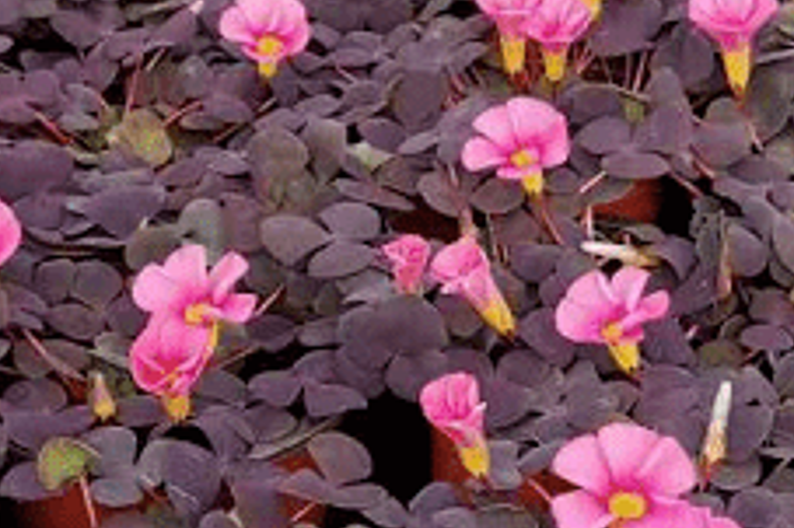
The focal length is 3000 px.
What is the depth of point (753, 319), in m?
0.959
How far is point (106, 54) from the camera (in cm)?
106.5
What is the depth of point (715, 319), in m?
0.962
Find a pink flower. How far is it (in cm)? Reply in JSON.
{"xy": [620, 484], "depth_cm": 84.7}
